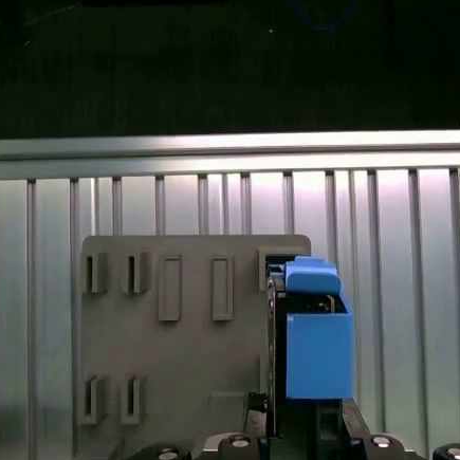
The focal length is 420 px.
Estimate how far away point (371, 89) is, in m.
1.21
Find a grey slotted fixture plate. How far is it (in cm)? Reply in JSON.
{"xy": [175, 317], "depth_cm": 36.5}
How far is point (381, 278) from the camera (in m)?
0.39
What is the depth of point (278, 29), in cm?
121.4
